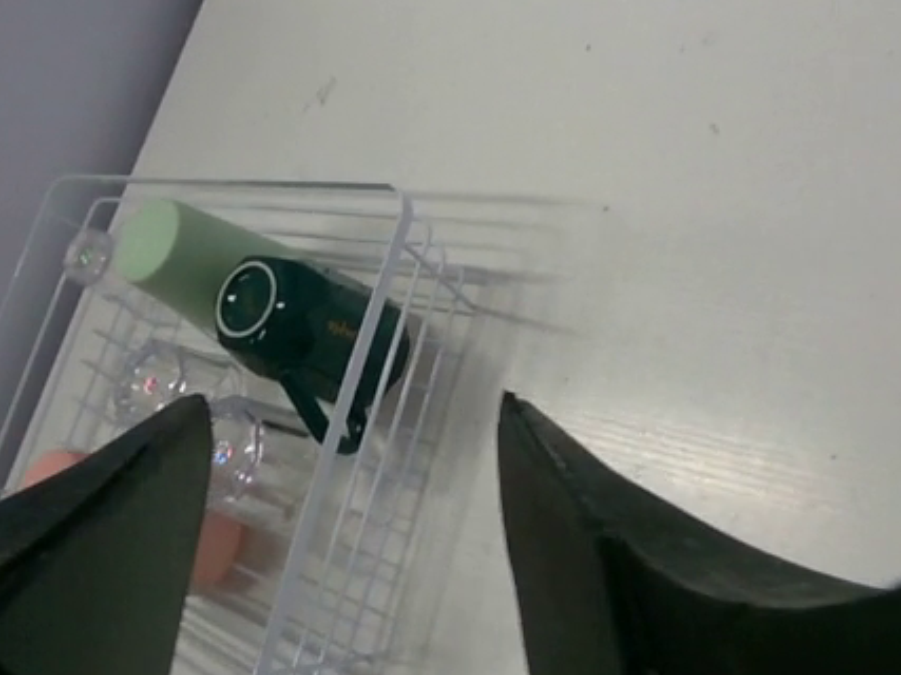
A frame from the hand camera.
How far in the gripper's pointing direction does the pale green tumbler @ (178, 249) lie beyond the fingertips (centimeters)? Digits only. 27.9
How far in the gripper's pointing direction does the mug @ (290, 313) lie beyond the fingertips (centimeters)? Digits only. 22.1
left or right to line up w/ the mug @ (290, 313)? left
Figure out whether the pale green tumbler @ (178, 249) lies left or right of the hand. left
